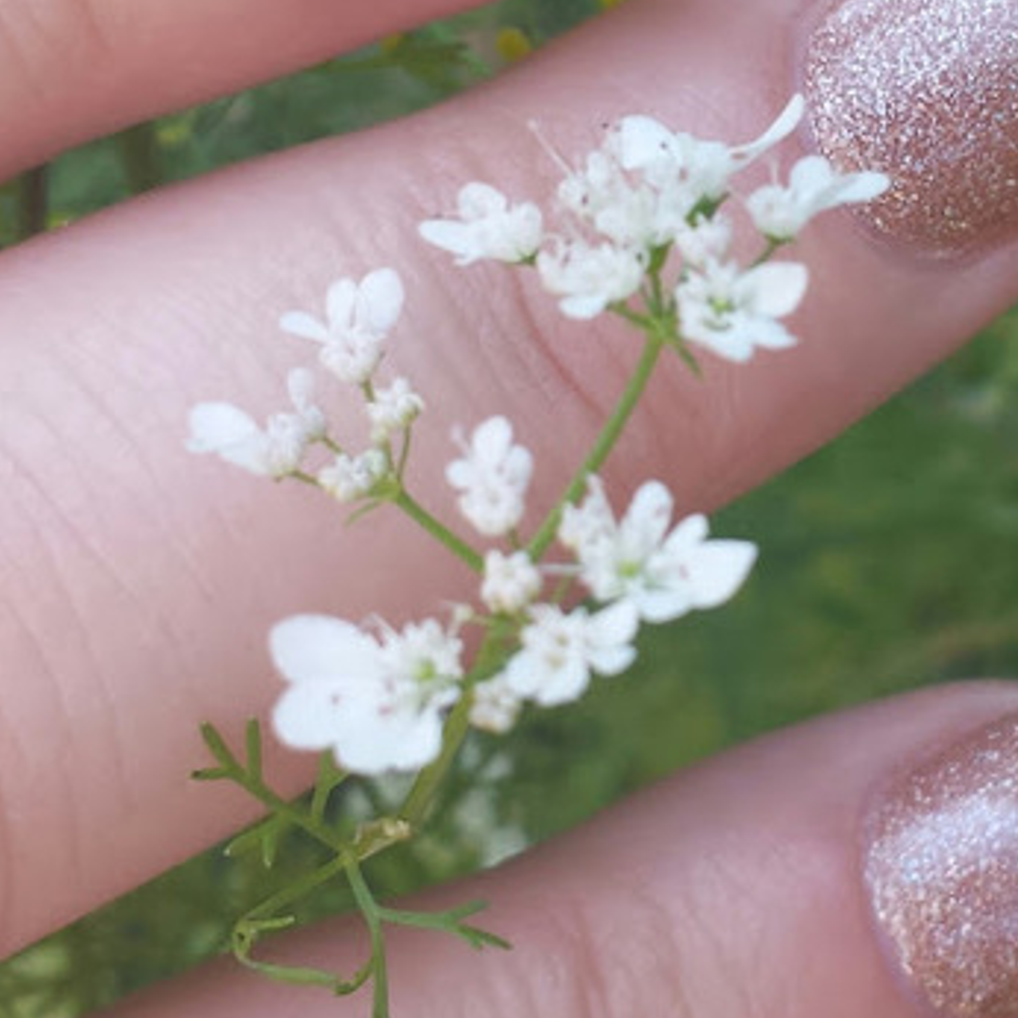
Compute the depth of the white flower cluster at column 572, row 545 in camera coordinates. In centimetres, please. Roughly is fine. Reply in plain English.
11 centimetres.
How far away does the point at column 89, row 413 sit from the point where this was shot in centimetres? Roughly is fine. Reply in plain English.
About 13 centimetres from the camera.
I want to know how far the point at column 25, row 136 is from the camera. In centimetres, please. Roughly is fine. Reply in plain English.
It's 13 centimetres away.
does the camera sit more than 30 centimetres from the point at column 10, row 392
no
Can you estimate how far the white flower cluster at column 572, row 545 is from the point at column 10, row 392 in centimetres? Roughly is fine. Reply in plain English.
Roughly 3 centimetres in a straight line.
